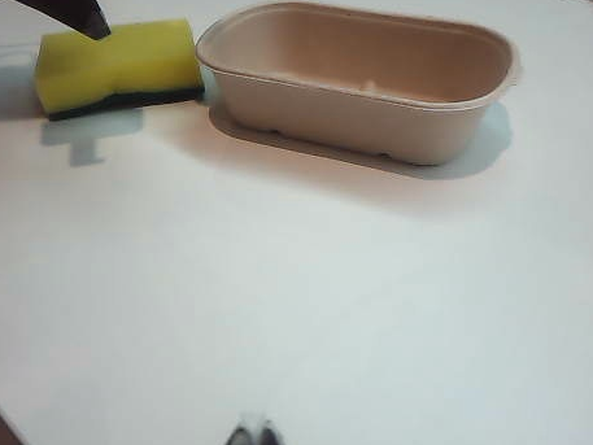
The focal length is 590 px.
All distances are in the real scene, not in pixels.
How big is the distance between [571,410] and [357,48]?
0.266 metres

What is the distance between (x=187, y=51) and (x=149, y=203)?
126 mm

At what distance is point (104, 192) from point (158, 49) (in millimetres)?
118

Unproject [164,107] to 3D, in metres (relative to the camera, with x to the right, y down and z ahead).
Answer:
(-0.089, -0.078, 0.398)

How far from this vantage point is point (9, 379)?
238mm

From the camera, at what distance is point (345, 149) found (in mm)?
352

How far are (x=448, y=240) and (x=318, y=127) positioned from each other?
101mm

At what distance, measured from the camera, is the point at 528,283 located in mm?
267

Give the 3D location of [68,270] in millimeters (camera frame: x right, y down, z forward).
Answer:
(-108, 23, 283)

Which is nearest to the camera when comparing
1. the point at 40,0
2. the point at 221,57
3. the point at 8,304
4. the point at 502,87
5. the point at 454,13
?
the point at 8,304

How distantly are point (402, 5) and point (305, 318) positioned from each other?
367 millimetres

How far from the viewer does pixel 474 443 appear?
0.211 metres

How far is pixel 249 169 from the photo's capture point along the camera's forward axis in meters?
0.341

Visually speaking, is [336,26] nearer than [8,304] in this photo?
No

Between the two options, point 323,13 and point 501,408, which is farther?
point 323,13

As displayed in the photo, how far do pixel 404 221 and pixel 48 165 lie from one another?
20.9cm

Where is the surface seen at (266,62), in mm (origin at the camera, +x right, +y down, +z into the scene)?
(-21, -111, 409)

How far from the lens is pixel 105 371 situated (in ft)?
0.784

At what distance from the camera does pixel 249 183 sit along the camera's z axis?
1.085ft

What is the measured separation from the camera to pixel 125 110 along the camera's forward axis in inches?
15.56

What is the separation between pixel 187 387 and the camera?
0.762 ft

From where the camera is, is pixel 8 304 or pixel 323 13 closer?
pixel 8 304

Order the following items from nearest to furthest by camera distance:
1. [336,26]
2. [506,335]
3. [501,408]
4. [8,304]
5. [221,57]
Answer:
1. [501,408]
2. [506,335]
3. [8,304]
4. [221,57]
5. [336,26]
